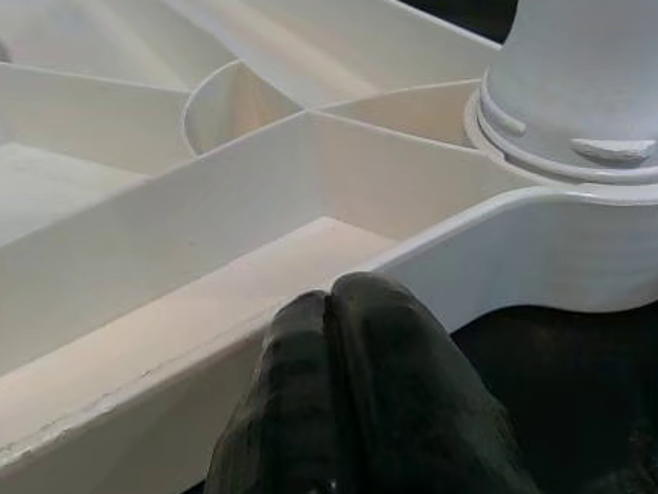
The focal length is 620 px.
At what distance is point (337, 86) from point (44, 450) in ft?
0.514

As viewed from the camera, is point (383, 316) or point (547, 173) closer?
point (383, 316)

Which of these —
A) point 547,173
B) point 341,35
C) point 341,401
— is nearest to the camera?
point 341,401

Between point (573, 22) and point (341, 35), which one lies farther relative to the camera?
point (341, 35)

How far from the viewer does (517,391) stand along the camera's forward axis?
0.127 metres

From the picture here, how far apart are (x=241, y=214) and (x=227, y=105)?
0.149ft

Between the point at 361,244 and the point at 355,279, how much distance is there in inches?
2.54

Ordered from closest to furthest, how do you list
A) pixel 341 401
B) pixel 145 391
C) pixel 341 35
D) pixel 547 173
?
pixel 341 401 → pixel 145 391 → pixel 547 173 → pixel 341 35

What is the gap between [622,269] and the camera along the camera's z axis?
0.132m

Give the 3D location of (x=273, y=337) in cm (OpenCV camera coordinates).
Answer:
(-0.7, 1.2, 7.9)

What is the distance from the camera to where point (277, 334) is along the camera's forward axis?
7.9cm

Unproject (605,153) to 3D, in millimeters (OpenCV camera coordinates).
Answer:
(50, -17, 116)

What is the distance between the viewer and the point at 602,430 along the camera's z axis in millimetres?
117

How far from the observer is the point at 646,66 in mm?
105

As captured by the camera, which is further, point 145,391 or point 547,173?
point 547,173

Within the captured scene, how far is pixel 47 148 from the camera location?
0.197m

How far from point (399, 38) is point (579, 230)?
7.9 centimetres

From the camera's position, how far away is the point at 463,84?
0.152 metres

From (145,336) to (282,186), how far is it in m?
0.048

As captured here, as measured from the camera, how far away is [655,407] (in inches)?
4.73

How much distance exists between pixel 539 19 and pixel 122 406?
9.4 cm

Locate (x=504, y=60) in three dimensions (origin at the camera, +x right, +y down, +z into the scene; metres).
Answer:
(0.033, -0.035, 0.118)

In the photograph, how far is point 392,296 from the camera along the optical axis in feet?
0.264
